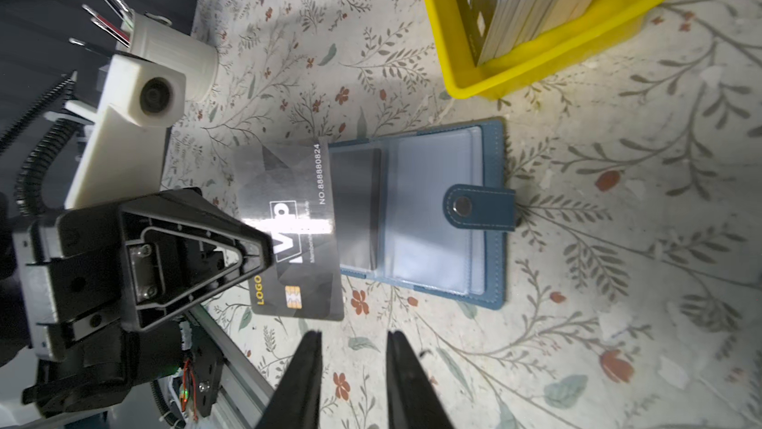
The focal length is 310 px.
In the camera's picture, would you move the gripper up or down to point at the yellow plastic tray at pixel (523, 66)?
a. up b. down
a.
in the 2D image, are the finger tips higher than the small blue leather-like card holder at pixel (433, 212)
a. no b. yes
a.
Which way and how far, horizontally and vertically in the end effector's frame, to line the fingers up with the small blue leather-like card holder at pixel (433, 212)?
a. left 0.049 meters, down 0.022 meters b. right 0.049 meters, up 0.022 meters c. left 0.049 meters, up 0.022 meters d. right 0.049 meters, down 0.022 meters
d.
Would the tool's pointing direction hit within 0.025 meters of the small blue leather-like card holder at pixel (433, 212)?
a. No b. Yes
a.
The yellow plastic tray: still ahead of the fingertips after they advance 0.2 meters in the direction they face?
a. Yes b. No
b.
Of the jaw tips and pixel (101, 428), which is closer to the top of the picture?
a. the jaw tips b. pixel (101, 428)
a.
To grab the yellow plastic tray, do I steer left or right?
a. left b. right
b.
